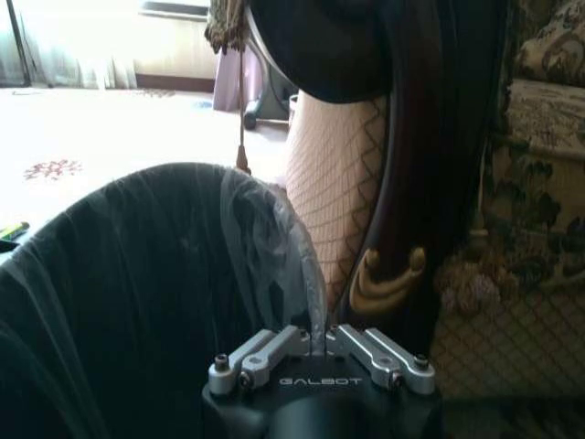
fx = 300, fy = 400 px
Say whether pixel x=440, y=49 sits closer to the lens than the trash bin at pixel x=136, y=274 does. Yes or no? no
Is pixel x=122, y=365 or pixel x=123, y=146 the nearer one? pixel x=122, y=365
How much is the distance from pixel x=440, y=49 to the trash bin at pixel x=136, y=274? 34.5 cm
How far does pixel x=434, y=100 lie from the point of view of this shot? 34.4 cm
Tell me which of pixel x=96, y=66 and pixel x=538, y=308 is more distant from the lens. pixel x=96, y=66
